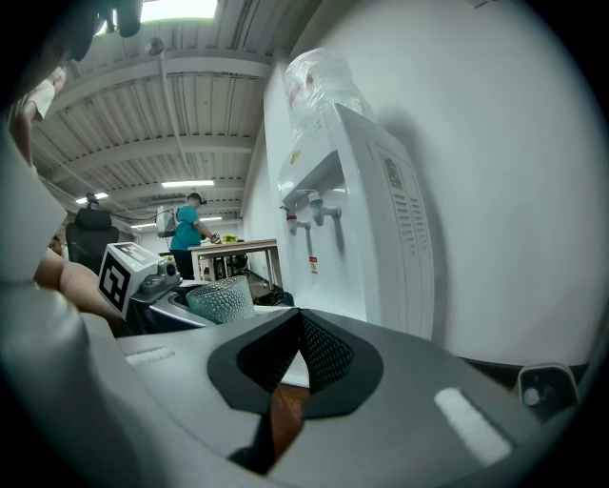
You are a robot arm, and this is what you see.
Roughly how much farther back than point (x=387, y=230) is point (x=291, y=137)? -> 0.563 m
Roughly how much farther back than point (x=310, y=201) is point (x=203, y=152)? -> 2.278 m
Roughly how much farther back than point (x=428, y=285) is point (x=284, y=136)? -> 0.575 m
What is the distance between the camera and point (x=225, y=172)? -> 3.519 m
